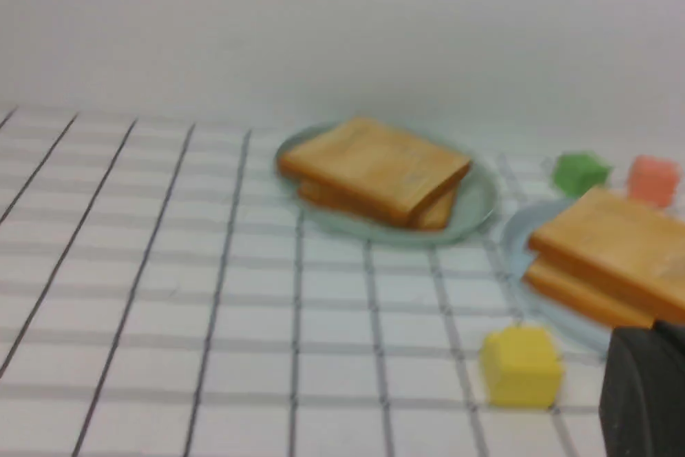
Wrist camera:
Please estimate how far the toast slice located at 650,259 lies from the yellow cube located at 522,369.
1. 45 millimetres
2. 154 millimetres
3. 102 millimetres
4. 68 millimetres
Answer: 2
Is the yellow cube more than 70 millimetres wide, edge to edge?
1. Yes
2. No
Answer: 2
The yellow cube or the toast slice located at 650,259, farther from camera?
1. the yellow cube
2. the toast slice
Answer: 2
